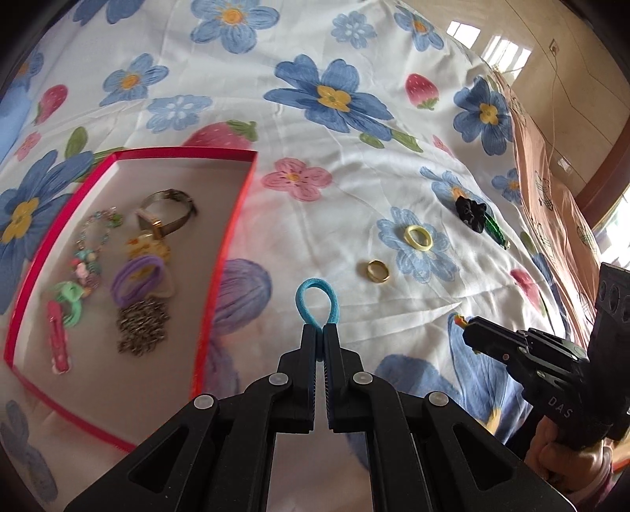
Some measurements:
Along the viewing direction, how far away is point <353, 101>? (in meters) About 0.435 m
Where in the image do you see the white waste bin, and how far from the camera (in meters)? White waste bin not visible
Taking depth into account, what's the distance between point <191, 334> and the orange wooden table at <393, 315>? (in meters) Not found
